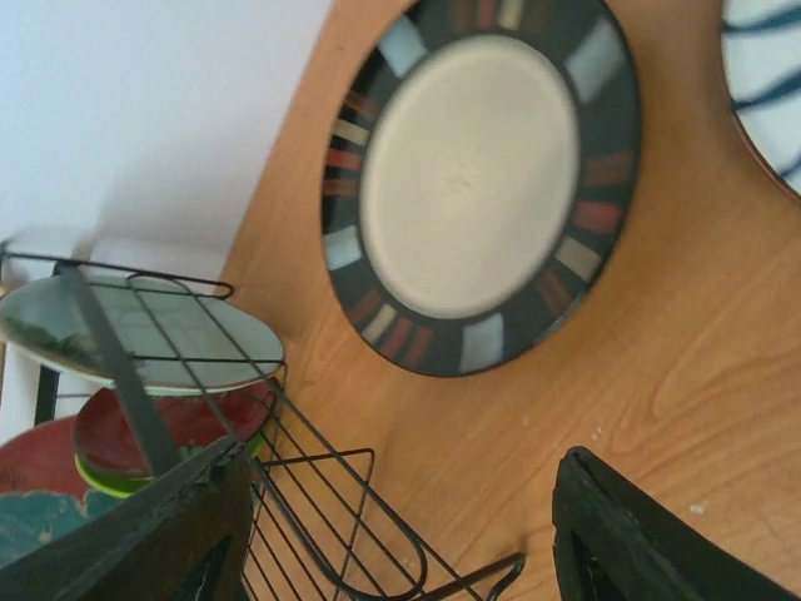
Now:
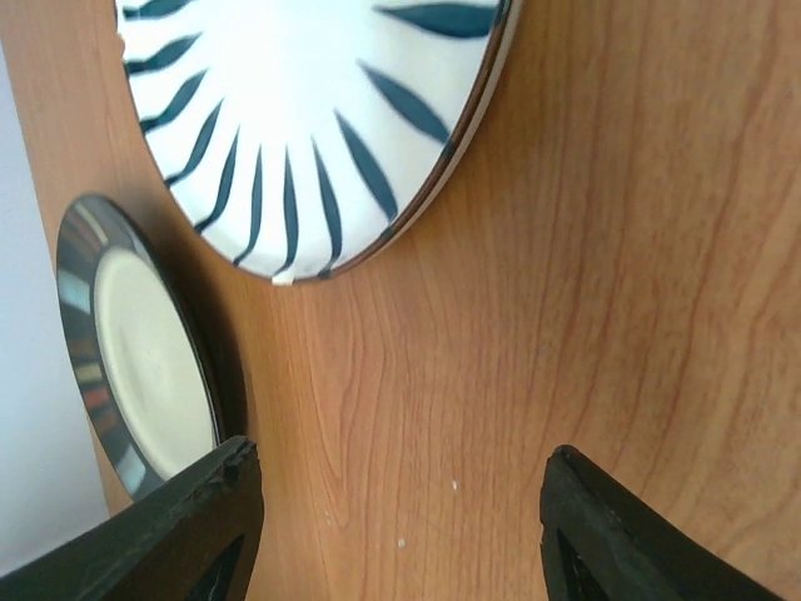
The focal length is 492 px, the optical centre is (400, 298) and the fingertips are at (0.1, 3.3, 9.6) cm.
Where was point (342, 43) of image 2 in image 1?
out of view
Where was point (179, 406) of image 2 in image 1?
[456, 237]
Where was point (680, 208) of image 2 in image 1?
out of view
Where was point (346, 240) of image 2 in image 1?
out of view
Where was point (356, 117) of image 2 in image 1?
out of view
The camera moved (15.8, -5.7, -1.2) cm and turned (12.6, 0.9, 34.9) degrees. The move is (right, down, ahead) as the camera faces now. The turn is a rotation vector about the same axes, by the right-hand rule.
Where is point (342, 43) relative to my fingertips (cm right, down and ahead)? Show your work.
Match in image 1: out of view, so can't triangulate
Estimated depth: about 15.3 cm
Right of the camera = (x - centre x) * depth / focal length = (342 - 400) * 15.3 / 492 = -1.8 cm
Down from the camera = (y - centre y) * depth / focal length = (43 - 298) * 15.3 / 492 = -7.9 cm
Offset = (right, down, depth) - fingertips = (-1.8, -7.9, 15.3) - (0.1, 3.3, 9.6) = (-1.9, -11.2, 5.7) cm
Between the fingers? no
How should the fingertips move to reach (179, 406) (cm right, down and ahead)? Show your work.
Match in image 1: (456, 237)
Lens distortion: small
Corrected for the turn = (456, 237) rotated by (-12.6, -0.9, -34.9) degrees = (435, 320)
Disparity in x = 435 - 179 = 256 px
Pixels from centre = 435 - 400 = 35 px
Depth = (focal length * move right - pixels from centre * move ahead) / disparity = (492 * 15.8 - 35 * (-1.2)) / 256 = (7773.6 - (-42)) / 256 = 7815.6 / 256 = 30.5 cm
Right of the camera = (x - centre x) * depth / focal length = (179 - 400) * 30.5 / 492 = -13.7 cm
Down from the camera = (y - centre y) * depth / focal length = (406 - 298) * 30.5 / 492 = 6.7 cm
Offset = (right, down, depth) - fingertips = (-13.7, 6.7, 30.5) - (0.1, 3.3, 9.6) = (-13.8, 3.4, 20.9) cm
Between the fingers? no
